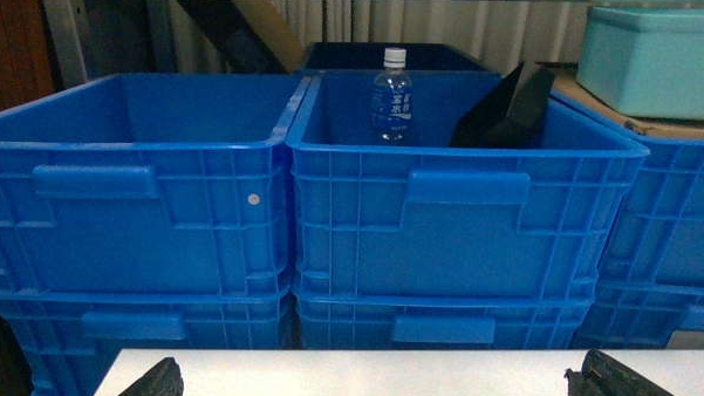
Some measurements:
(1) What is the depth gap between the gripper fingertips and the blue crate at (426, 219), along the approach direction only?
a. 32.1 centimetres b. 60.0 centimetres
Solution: a
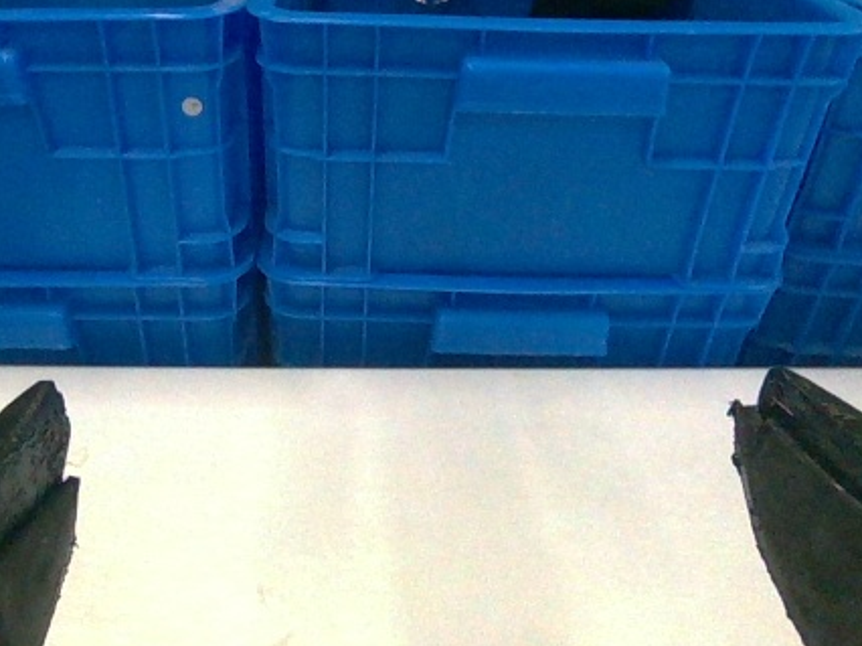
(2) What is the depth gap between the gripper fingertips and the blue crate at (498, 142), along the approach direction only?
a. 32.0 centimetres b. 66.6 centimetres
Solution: a
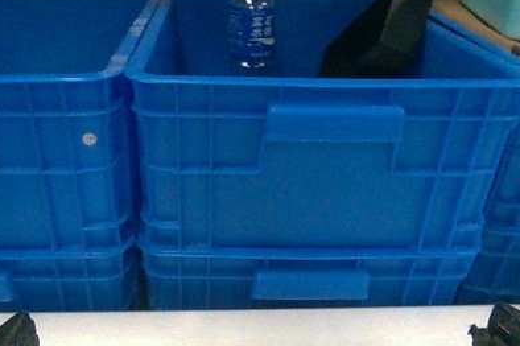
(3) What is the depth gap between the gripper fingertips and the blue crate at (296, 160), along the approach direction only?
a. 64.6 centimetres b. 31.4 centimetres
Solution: b
